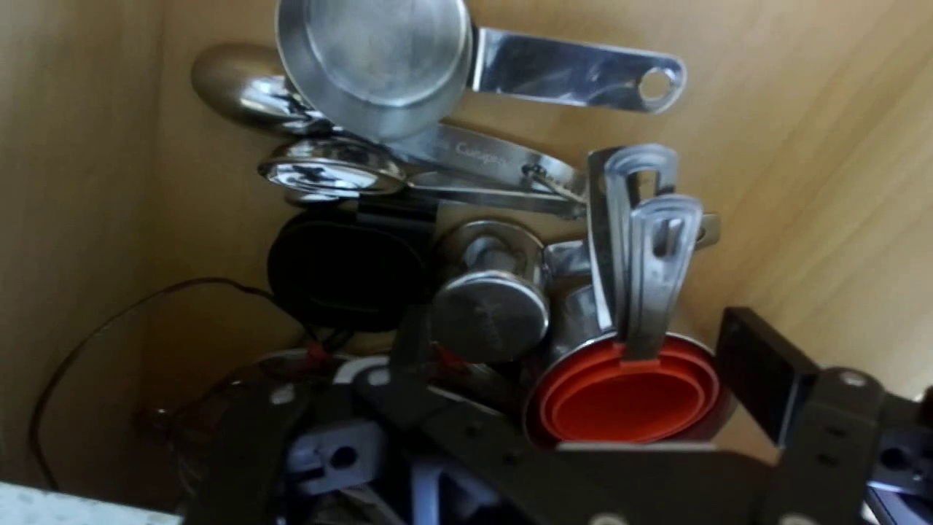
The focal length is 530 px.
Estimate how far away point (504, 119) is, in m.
0.193
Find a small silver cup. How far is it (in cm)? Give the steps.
Pixel: (490, 313)
Endpoints: (507, 360), (515, 223)
Size in the image = sqrt((515 - 507)**2 + (360 - 223)**2) = 137 px
Real size ~ 5.5 cm
Distance = focal length * real size / size in the image = 530 * 5.5 / 137 = 21.3 cm
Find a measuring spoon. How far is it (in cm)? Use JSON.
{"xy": [630, 408], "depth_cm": 22.0}
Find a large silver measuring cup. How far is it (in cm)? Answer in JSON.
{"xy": [387, 50], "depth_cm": 17.4}
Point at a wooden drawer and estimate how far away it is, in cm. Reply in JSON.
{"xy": [816, 168], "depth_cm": 19.8}
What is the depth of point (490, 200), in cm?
20.2
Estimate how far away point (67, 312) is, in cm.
17.6
